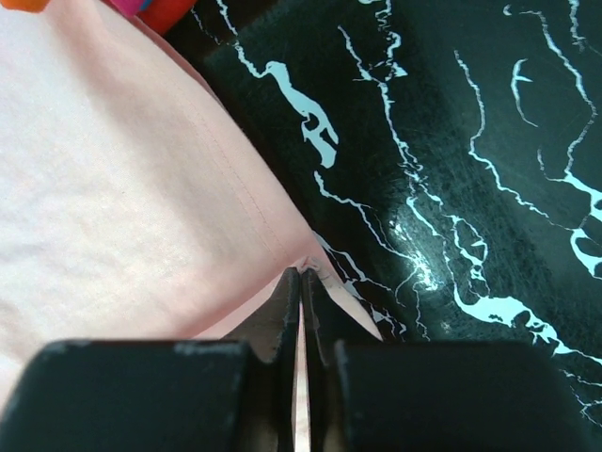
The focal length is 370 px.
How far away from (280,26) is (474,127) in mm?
93

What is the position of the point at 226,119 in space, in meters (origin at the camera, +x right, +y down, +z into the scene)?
(-0.036, -0.050, 0.167)

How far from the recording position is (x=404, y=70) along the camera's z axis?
0.503 ft

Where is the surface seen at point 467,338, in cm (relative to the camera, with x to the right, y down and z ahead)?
(8.0, 5.3, 18.0)

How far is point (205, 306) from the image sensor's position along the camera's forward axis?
0.20 meters

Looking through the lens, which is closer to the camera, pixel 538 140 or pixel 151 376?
pixel 151 376

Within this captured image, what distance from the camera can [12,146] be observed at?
7.37 inches

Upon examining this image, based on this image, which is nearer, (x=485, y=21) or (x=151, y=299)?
(x=485, y=21)

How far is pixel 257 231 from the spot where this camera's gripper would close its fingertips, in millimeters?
41

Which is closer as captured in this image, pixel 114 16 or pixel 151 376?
pixel 151 376

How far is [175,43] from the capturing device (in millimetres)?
163

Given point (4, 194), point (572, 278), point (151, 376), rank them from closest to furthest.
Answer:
point (151, 376) < point (572, 278) < point (4, 194)

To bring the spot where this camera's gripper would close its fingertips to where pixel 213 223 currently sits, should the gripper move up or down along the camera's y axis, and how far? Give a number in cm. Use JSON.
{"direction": "up", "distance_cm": 2.3}

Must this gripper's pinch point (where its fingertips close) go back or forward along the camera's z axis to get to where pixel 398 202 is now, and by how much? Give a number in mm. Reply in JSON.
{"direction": "forward", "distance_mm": 18}

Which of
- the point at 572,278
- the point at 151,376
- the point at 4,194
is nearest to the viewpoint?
the point at 151,376

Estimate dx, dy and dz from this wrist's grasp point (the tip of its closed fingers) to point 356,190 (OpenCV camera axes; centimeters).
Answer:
(2.6, -3.7, 2.0)

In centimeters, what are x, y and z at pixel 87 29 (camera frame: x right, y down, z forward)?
(-10.0, -9.2, 16.7)

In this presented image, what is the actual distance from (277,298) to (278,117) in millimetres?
88

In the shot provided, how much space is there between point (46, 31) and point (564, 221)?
25.0 centimetres

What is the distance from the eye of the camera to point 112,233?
192 mm

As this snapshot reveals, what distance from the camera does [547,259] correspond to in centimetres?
16.5

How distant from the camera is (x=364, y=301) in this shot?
0.598ft

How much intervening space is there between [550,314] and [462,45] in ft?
0.42

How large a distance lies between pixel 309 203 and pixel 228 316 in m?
0.07

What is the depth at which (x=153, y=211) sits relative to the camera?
0.18 meters

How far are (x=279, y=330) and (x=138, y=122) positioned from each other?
0.437ft

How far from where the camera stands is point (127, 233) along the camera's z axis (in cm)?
19.0
